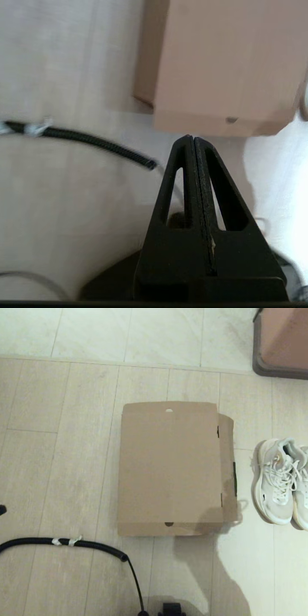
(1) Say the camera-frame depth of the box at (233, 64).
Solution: 48.5 cm
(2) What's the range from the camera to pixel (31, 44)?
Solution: 48.4 cm
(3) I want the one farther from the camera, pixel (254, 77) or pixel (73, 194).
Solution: pixel (73, 194)
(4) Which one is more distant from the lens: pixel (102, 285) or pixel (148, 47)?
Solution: pixel (102, 285)
